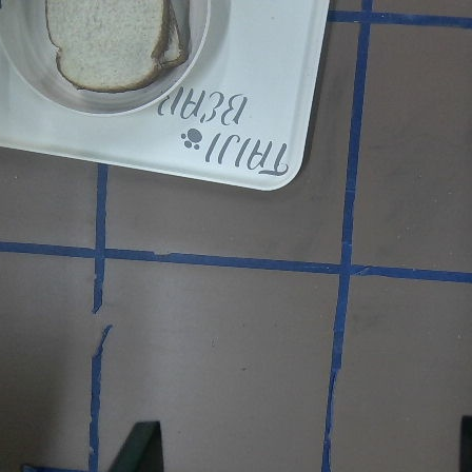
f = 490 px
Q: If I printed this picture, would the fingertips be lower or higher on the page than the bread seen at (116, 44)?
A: Lower
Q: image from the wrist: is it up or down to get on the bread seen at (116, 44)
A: up
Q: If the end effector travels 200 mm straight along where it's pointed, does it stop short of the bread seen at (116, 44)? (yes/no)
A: Yes
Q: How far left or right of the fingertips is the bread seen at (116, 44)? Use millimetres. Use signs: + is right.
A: -155
